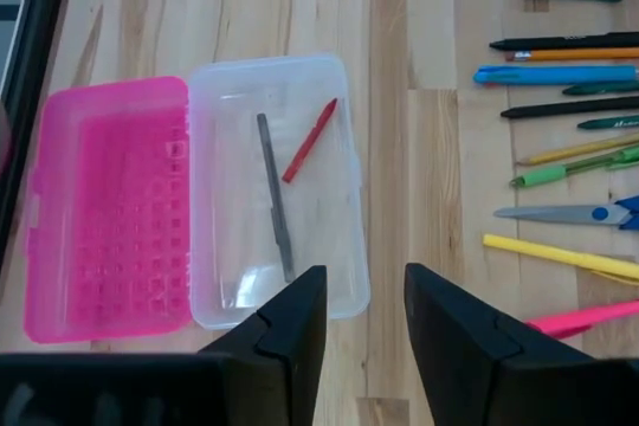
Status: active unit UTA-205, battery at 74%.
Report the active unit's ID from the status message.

The active unit's ID is UTA-205.

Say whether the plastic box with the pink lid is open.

Yes, it's open.

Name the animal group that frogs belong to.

Frogs are amphibians.

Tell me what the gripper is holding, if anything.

The gripper isn't holding anything.

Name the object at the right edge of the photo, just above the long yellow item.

It is a pair of scissors with blue handles.

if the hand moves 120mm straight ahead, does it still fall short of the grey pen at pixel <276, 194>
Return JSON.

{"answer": true}

